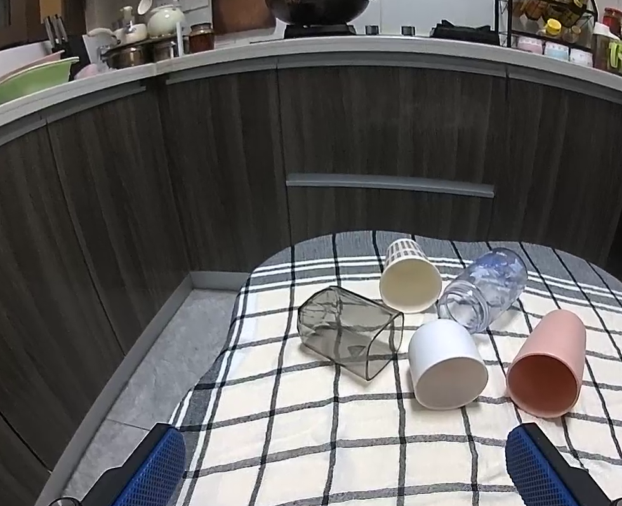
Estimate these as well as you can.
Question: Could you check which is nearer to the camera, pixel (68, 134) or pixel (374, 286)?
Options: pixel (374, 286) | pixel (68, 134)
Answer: pixel (374, 286)

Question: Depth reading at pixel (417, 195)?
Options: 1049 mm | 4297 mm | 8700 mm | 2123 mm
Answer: 1049 mm

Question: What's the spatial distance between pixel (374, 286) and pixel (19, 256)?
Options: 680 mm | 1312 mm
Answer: 680 mm

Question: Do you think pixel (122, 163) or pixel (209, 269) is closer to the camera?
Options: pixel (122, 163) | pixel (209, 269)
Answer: pixel (122, 163)

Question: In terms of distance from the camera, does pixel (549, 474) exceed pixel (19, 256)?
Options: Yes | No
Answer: No

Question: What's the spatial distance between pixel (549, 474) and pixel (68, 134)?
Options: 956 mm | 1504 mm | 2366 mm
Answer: 956 mm

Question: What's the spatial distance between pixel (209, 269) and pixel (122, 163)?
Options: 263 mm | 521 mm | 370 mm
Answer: 521 mm

